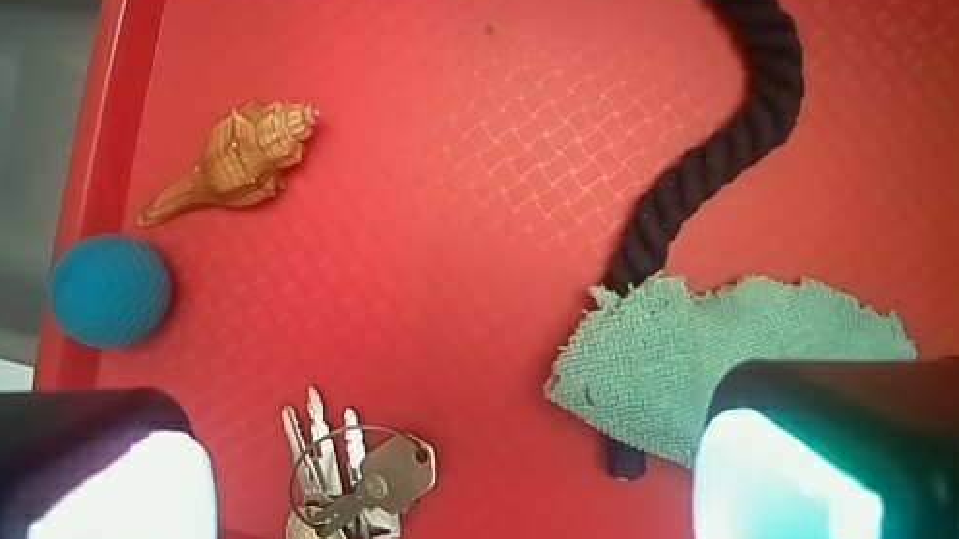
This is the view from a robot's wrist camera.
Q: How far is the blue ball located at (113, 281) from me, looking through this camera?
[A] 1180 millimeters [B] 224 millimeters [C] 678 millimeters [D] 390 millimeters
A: [B]
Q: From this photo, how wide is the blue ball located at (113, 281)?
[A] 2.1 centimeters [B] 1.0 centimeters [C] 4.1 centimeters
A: [C]
